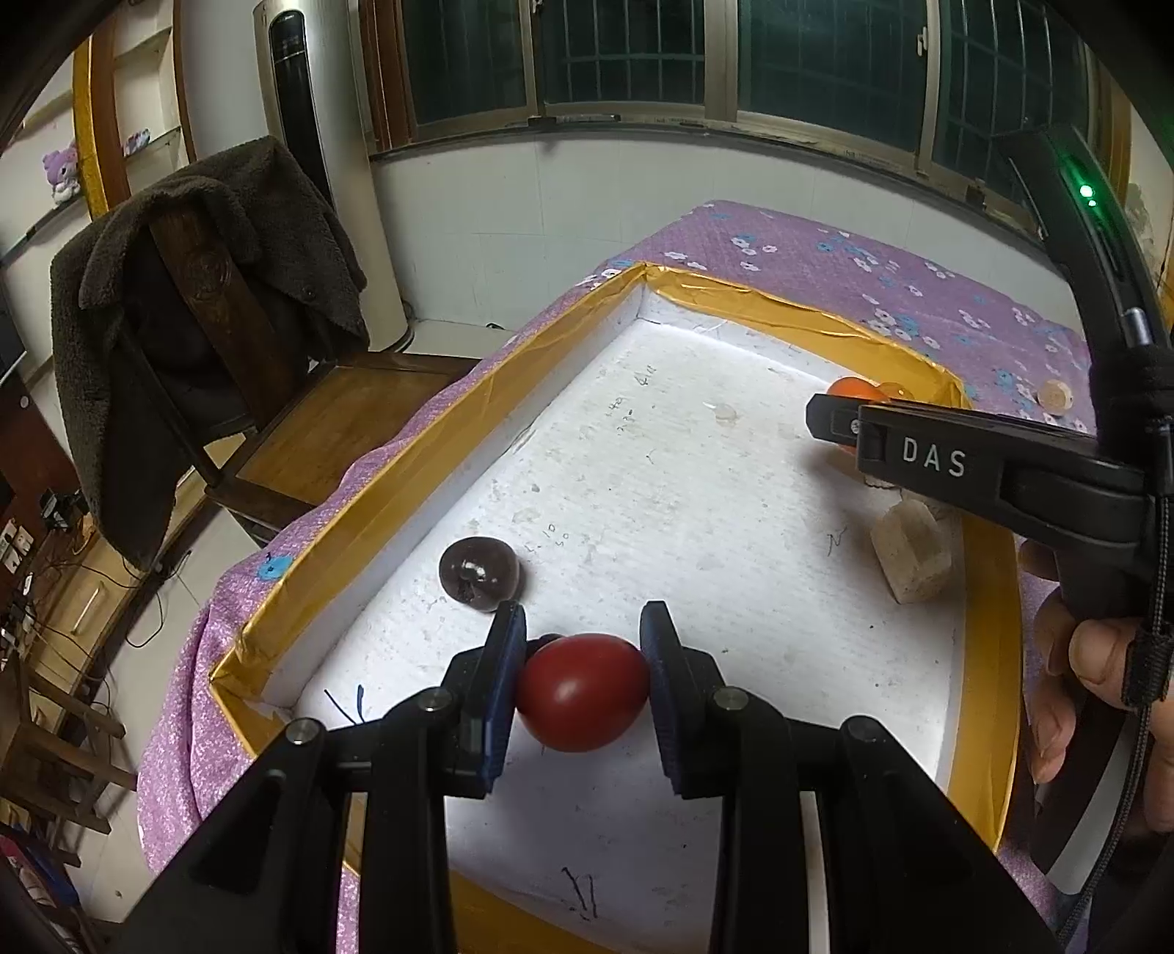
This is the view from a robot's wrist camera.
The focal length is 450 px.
1. Someone says the dark round fruit near x=478, y=568 is farther from the camera than the red egg-shaped fruit near x=585, y=687. Are they right?
(A) no (B) yes
(B) yes
2. First claim: the dark round fruit near x=478, y=568 is closer to the camera than the red egg-shaped fruit near x=585, y=687. Second claim: the red egg-shaped fruit near x=585, y=687 is closer to the camera than the dark round fruit near x=478, y=568. Which should be accepted, the first claim or the second claim?
(A) the second claim (B) the first claim
(A) the second claim
